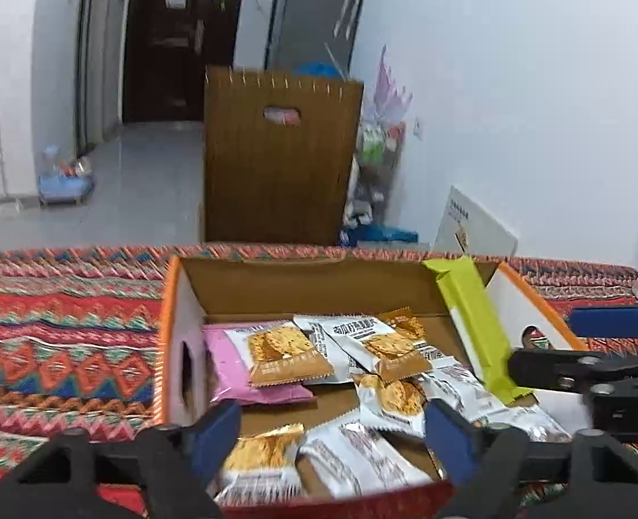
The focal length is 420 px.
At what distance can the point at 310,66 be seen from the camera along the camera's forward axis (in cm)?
249.8

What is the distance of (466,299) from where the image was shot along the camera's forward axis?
36.7cm

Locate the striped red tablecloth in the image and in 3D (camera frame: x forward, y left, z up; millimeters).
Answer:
[25,333], at (319, 272, -61)

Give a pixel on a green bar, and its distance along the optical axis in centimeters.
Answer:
(473, 316), 35.8 centimeters

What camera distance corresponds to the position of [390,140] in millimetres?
1917

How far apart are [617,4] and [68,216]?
8.679ft

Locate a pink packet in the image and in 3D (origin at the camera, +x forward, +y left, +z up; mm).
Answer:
(229, 367), at (306, 67, -80)

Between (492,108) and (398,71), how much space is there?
2.792 feet

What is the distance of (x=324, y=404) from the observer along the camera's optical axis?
308 millimetres

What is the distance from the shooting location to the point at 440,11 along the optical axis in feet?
5.056

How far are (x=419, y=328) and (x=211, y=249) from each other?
26.1cm

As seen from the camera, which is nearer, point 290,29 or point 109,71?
point 290,29

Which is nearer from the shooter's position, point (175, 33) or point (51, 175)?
point (51, 175)

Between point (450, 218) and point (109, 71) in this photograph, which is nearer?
point (450, 218)

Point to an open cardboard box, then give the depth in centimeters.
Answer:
(178, 322), 28.6 centimeters

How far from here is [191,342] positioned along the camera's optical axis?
306mm

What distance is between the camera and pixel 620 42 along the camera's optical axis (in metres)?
0.720

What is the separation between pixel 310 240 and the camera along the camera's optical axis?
1.151 m

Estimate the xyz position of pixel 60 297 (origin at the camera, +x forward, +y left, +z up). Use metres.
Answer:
(0.376, 0.266, -0.032)

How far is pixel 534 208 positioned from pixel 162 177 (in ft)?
8.133

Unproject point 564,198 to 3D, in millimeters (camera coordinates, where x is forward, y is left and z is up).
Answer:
(963, -633, 172)
